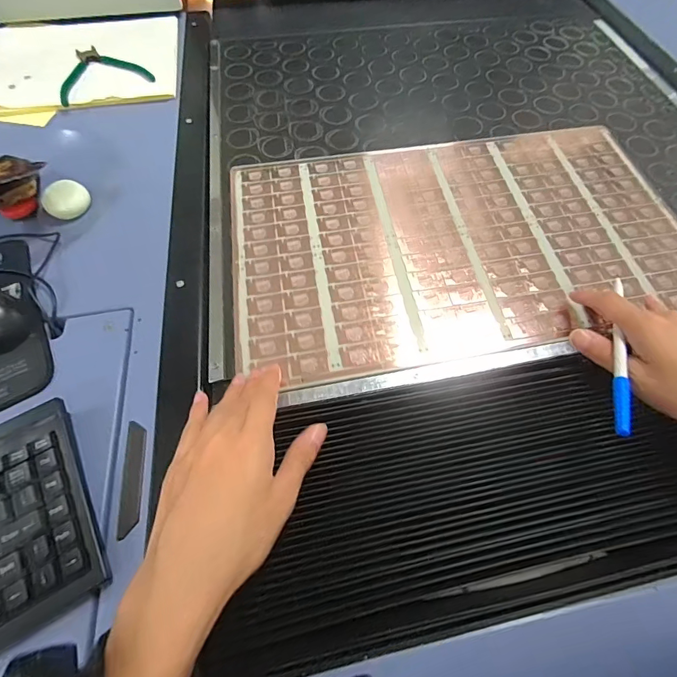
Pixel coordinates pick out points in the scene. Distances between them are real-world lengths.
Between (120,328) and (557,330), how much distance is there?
1.363 ft

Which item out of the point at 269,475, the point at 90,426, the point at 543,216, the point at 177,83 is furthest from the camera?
the point at 177,83

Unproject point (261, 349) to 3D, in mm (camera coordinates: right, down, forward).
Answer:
(-71, 8, 389)

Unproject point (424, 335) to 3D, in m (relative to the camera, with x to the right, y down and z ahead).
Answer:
(0.087, -0.005, 0.385)

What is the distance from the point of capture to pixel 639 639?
31.7cm

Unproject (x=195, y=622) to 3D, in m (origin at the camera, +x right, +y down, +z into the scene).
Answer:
(-0.075, 0.151, 0.238)

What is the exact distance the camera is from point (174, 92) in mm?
564

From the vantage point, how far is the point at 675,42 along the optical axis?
1.880ft

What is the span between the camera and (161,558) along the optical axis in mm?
249

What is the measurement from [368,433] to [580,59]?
2.206ft

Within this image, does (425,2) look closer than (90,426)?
No

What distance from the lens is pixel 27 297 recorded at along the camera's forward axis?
415 millimetres

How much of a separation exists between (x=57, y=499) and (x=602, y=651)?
431mm

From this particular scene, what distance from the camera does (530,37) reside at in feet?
1.99

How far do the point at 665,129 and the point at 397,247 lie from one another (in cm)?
43.0

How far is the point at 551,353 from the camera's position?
1.151 feet

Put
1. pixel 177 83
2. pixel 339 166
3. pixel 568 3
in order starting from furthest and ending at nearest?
pixel 568 3 → pixel 177 83 → pixel 339 166

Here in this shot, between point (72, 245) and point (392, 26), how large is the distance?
24.22 inches

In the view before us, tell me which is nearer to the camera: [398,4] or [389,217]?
[389,217]

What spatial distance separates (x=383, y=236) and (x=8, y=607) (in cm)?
41.8

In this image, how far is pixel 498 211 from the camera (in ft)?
1.47

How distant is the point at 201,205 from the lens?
1.554ft

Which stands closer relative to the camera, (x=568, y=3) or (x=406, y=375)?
(x=406, y=375)
